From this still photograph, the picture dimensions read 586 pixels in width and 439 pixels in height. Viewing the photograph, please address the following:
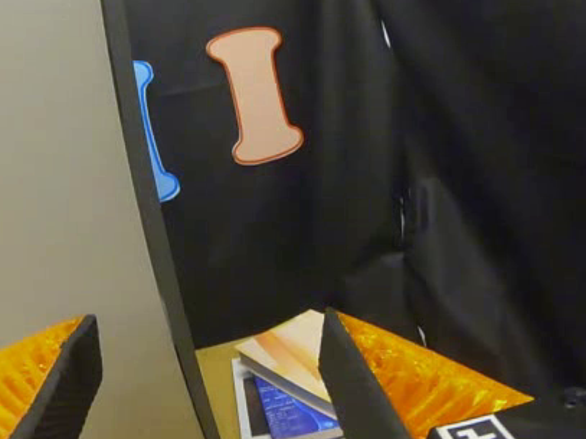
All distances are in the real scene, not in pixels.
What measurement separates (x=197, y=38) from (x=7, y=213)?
0.63m

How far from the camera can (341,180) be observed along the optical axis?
39.10 inches

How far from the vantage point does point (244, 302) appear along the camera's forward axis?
36.79 inches

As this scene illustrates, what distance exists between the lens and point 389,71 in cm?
95.1

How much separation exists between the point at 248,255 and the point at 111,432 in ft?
1.89

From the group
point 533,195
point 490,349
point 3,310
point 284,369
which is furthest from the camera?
point 490,349

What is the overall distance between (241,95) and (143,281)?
23.02 inches

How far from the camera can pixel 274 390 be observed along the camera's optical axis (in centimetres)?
63.6

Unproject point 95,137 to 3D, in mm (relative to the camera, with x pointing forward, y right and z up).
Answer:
(294, -137, 62)

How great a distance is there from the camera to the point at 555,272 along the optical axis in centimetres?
75.8

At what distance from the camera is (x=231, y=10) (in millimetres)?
796

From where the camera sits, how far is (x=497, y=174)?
2.663 feet

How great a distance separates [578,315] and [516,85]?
490 mm

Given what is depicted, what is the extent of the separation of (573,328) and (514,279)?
0.598 ft

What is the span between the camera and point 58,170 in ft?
0.93

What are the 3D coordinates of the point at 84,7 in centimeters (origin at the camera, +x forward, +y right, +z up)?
(26.3, -14.4, 16.5)

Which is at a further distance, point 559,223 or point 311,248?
point 311,248

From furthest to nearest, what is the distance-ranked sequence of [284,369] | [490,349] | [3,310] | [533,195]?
[490,349]
[533,195]
[284,369]
[3,310]

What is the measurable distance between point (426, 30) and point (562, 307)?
2.189 feet

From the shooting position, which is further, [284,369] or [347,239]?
[347,239]

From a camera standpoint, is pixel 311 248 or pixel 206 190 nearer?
pixel 206 190

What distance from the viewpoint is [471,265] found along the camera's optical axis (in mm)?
956

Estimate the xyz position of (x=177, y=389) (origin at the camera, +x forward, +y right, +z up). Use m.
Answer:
(0.389, -0.096, -0.182)
